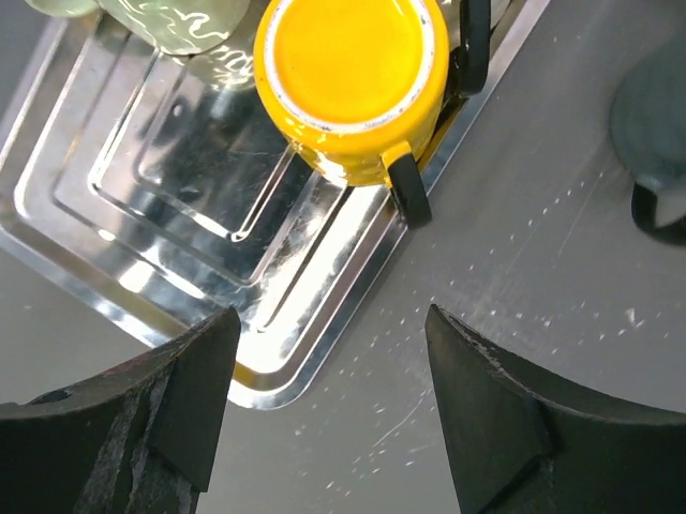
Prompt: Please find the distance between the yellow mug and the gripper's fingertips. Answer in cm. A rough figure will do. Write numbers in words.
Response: Ten centimetres

